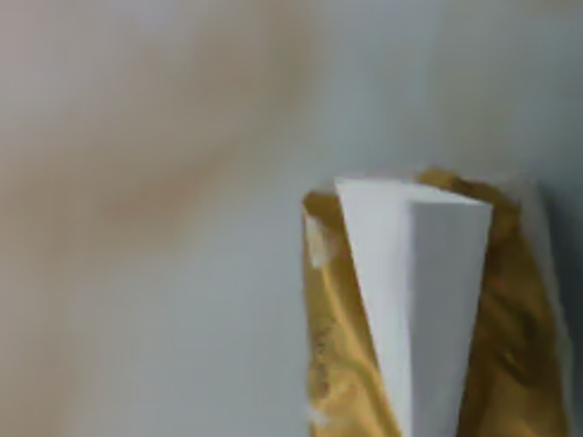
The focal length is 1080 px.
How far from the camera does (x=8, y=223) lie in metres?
0.489

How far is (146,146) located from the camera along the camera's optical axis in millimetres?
479

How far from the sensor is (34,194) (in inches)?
19.17

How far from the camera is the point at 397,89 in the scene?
464 millimetres

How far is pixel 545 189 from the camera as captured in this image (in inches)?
18.00

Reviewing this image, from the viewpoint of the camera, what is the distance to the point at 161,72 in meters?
0.477

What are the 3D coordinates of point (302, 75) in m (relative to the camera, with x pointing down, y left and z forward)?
(-0.062, -0.005, 0.469)

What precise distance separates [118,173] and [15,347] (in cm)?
8.8

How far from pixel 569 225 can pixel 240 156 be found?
146mm

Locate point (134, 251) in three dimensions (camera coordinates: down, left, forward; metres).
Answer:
(0.014, 0.067, 0.483)

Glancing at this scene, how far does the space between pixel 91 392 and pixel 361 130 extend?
0.539 feet

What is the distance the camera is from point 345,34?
466 millimetres

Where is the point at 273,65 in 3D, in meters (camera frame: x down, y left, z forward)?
(-0.066, 0.007, 0.470)

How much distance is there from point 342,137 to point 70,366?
0.508 feet

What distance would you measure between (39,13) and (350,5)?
13.2 cm

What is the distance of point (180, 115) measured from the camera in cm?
47.7

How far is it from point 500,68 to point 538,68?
17 millimetres

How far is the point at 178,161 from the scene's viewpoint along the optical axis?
478 mm
